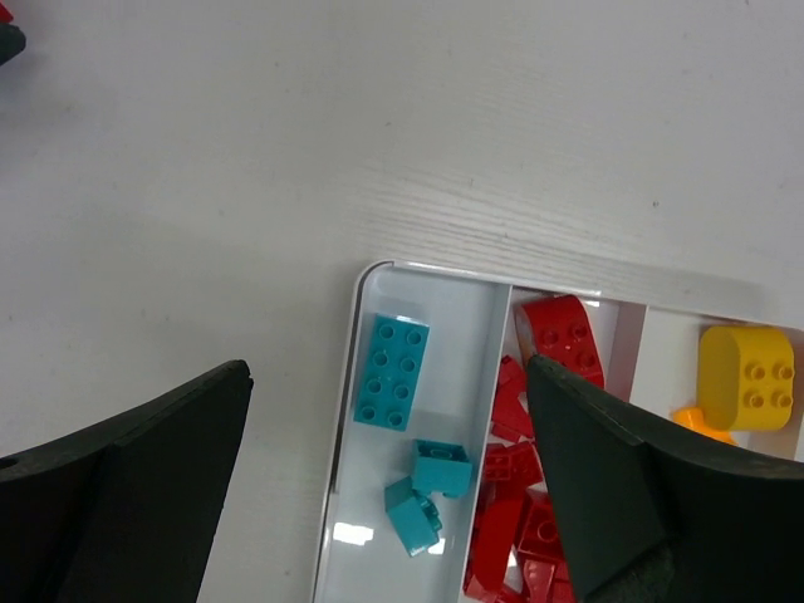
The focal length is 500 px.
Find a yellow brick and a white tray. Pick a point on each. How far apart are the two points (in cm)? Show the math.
Yellow brick: pixel (748, 376), depth: about 27.6 cm
White tray: pixel (427, 269), depth: about 28.2 cm
Gap across the image: about 19.0 cm
Depth gap = 28.2 - 27.6 = 0.6 cm
Distance = sqrt(gap across the image^2 + depth gap^2) = sqrt(19.0^2 + 0.6^2) = 19.0 cm
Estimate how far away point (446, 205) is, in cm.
30.7
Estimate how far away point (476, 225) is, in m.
0.308
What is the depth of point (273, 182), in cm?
30.2
